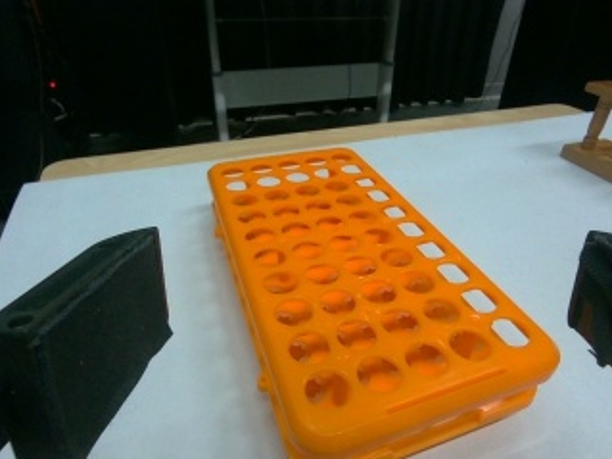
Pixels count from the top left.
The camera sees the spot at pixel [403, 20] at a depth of 223.0 centimeters.
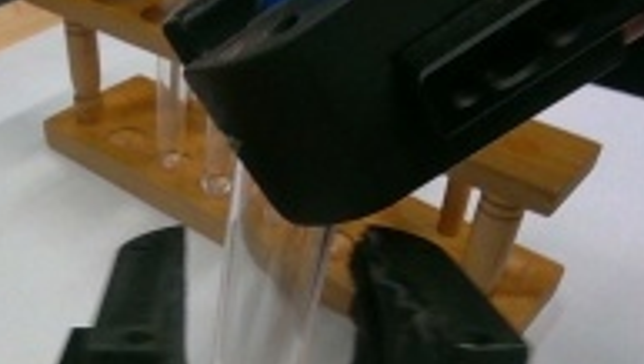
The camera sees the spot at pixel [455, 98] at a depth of 7.6 centimeters.
